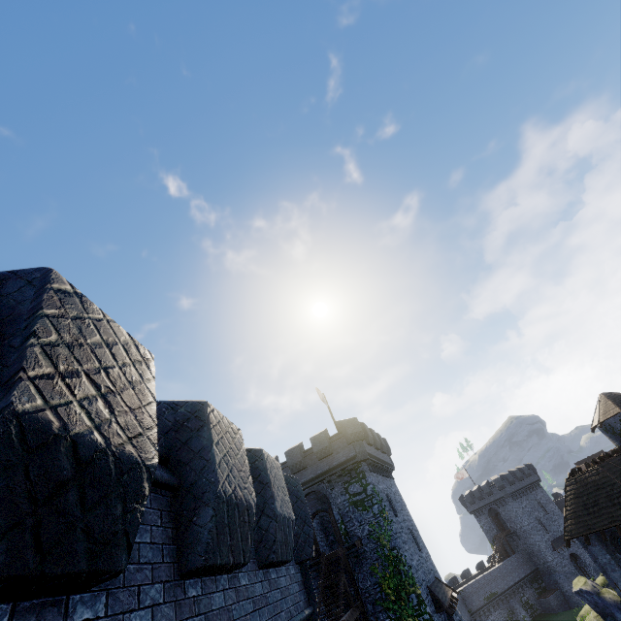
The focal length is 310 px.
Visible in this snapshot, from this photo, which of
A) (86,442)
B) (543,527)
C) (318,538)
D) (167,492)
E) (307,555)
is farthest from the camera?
(543,527)

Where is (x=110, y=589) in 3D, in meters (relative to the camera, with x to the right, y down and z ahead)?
(-1.49, 2.07, 2.30)

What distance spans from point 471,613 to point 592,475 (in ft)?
116

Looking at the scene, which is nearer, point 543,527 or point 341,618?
point 341,618

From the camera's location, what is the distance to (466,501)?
2415 inches

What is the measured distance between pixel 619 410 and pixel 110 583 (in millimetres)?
42746

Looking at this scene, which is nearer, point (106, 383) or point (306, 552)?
point (106, 383)

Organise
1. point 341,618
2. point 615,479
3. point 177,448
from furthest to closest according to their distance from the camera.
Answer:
point 615,479, point 341,618, point 177,448

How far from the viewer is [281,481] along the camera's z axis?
6652mm

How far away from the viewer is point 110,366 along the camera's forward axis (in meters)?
2.47

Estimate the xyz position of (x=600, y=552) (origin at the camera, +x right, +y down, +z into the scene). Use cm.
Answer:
(2062, 1724, 2211)

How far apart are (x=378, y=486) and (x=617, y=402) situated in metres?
26.9

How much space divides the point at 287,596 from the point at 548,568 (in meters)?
67.6

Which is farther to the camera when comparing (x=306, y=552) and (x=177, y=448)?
(x=306, y=552)

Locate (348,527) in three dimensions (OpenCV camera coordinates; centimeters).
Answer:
(275, 1556, 2228)

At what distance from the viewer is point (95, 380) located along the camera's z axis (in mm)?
2238

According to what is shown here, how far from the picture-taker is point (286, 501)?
6.38 metres

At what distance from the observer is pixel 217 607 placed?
3.53 meters

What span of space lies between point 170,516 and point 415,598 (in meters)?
23.3

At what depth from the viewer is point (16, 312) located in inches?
77.3

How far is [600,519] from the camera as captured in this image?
2206 centimetres

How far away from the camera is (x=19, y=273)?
88.6 inches

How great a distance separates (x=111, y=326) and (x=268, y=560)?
15.4 feet
